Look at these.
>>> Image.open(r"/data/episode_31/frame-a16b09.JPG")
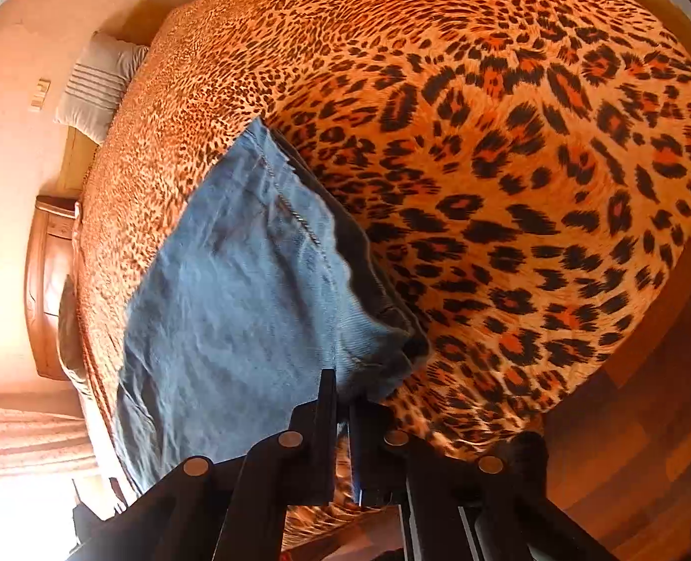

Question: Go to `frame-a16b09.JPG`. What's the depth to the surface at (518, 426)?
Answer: ~113 mm

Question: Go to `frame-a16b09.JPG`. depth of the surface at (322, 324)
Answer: ~162 mm

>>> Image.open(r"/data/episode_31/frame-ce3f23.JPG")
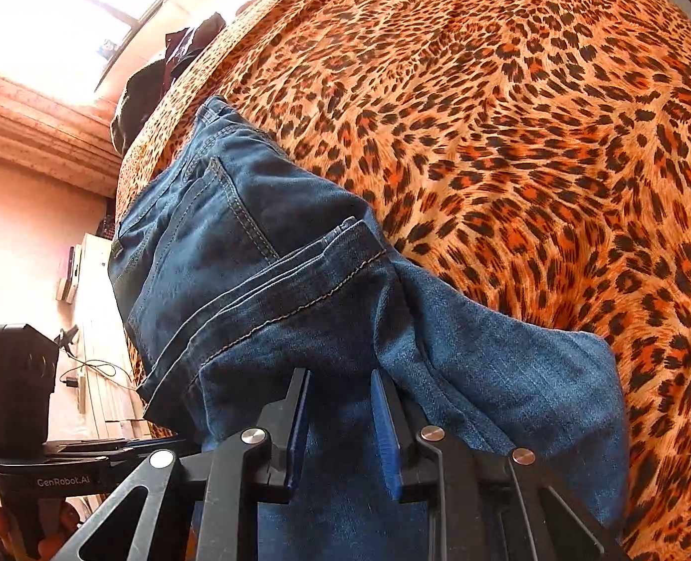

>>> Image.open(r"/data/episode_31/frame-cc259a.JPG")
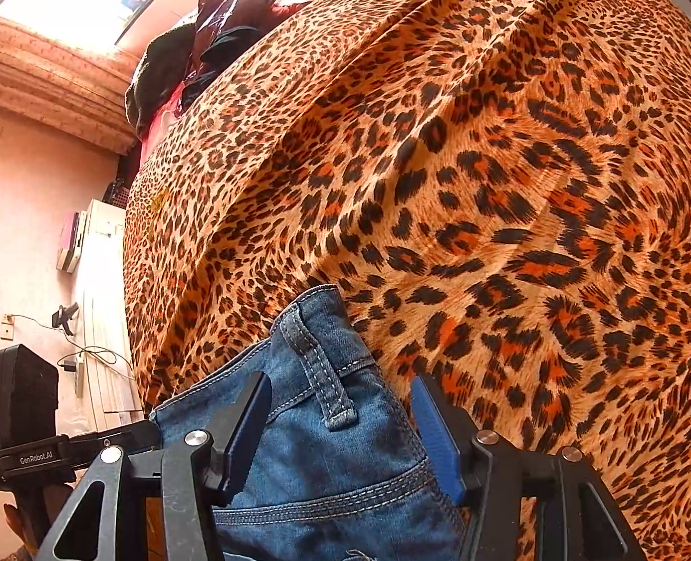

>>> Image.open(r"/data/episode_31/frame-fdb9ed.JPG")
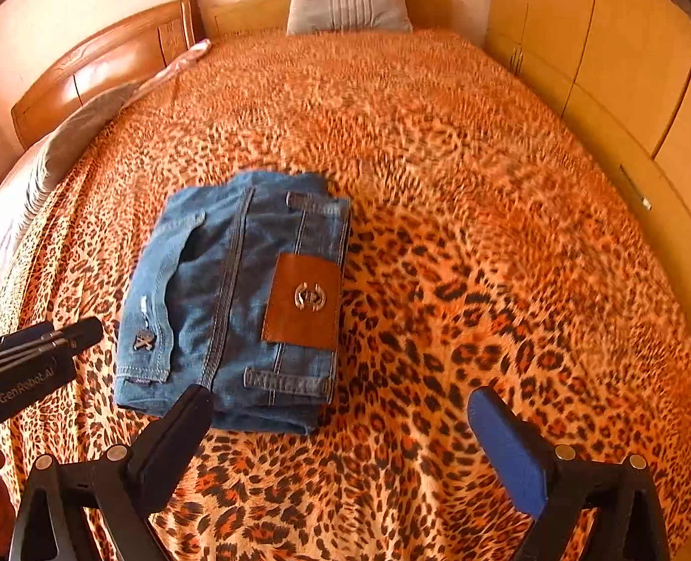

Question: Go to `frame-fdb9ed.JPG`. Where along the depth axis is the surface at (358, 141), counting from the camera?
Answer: ~425 mm

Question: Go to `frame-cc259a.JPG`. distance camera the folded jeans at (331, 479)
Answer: ~108 mm

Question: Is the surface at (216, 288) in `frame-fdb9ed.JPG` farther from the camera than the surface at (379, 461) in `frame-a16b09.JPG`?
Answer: yes

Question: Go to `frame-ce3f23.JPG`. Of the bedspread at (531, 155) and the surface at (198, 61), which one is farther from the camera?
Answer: the surface at (198, 61)

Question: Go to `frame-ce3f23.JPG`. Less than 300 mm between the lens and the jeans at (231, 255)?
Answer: yes

